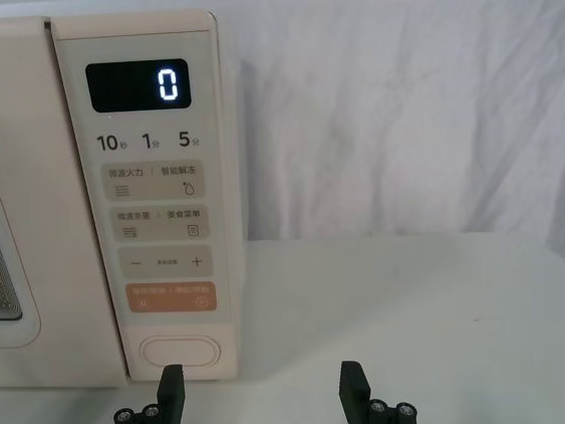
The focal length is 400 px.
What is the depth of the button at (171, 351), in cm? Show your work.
True span ≈ 5.6 cm
Edges: (140, 351), (220, 351)
Span in the image = 220 - 140 = 80 px
Distance from the camera = focal length × true span / span in the image = 400 × 5.6 / 80 = 28.0 cm
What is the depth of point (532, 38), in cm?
49.4
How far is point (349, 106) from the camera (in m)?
0.527
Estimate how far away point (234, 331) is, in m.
0.272
